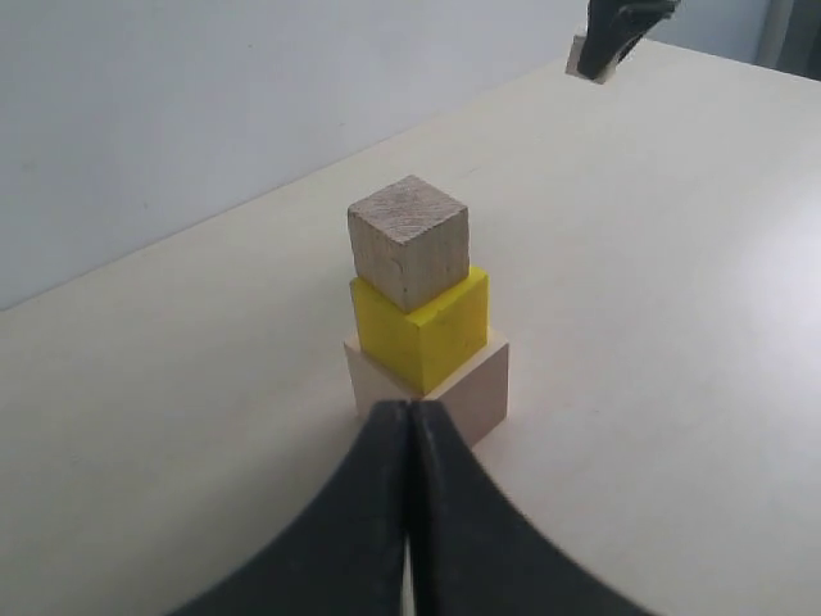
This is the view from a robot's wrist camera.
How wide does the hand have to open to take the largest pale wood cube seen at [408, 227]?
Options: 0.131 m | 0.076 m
0.076 m

